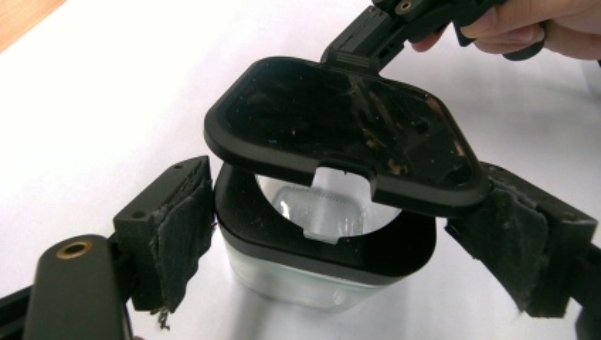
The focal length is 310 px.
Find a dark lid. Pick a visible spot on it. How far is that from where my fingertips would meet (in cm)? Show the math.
Where the fingertips would meet: at (328, 187), depth: about 11.2 cm
Dark lid: at (305, 116), depth: about 8.2 cm
Forward = object depth - fingertip depth = 8.2 - 11.2 = -3.0 cm
Right of the fingertips: about -0.9 cm
Down from the fingertips: about -2.1 cm
Distance = sqrt(forward^2 + right^2 + down^2) = sqrt((-3.0)^2 + (-0.9)^2 + (-2.1)^2) = 3.8 cm
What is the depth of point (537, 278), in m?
0.069
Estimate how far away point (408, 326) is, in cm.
15.5
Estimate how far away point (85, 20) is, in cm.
26.6
